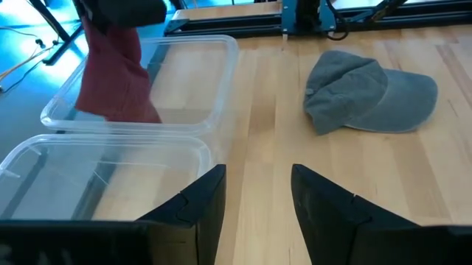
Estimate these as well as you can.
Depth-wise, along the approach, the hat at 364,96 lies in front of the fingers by 28 cm.
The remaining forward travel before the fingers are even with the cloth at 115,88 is 20 cm.
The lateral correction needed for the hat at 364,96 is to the right.
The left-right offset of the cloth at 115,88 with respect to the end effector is 16 cm left.
